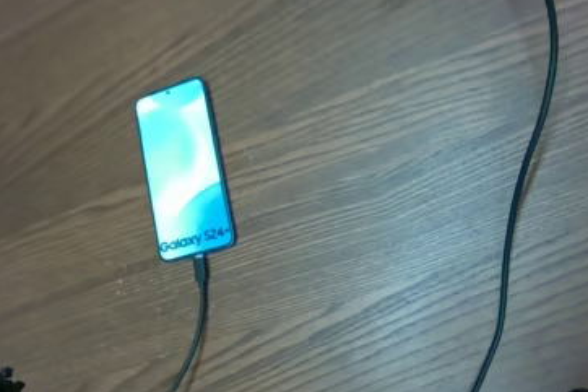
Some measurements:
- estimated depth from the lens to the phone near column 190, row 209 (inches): 18.5
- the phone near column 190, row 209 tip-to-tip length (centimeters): 15.8
